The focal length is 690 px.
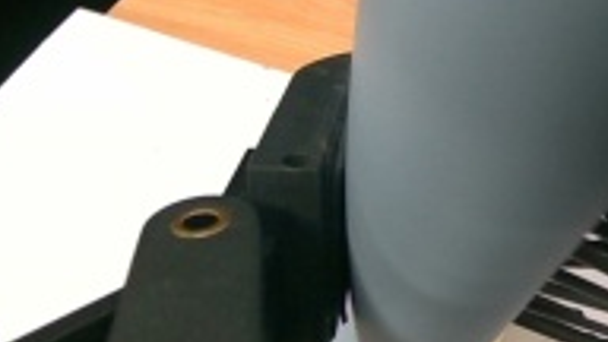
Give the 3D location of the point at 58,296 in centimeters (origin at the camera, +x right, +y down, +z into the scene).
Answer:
(-13.3, 6.8, 42.4)

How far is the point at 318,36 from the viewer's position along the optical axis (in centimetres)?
50.2

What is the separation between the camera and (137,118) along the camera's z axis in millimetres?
485

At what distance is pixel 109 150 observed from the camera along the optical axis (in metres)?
0.48

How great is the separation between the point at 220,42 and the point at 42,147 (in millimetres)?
139

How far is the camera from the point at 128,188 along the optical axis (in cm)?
45.3

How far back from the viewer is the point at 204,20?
1.814 feet

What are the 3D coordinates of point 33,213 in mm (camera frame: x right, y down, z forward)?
(-163, 24, 467)

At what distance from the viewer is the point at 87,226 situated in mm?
446

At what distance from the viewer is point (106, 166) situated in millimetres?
470

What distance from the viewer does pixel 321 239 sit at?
0.08 metres

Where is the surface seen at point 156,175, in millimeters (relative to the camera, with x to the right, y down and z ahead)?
(-87, 1, 450)

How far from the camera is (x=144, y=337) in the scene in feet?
0.21
